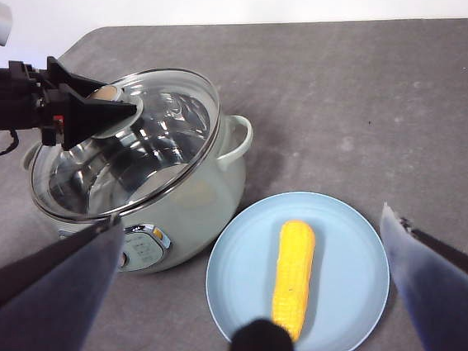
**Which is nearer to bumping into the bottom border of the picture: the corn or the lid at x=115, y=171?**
the corn

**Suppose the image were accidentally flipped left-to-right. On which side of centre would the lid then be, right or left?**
right

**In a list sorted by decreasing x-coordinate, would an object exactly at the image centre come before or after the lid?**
before

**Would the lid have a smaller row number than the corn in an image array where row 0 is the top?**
yes

